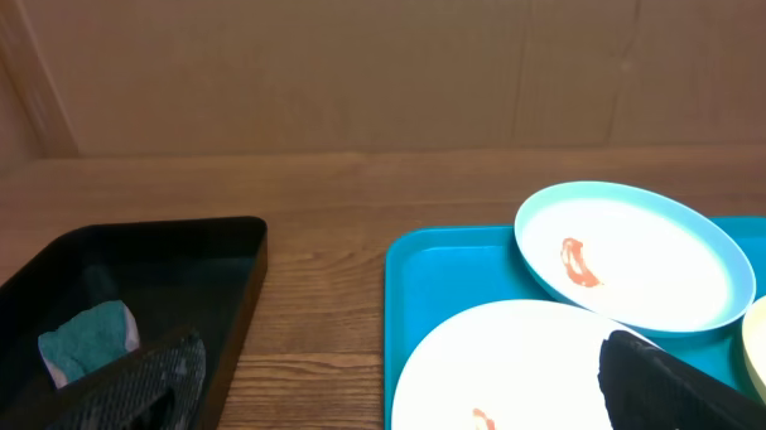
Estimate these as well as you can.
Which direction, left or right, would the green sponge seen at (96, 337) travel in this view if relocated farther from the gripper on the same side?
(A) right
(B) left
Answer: B
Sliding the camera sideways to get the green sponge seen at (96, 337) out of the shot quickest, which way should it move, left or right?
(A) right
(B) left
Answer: A
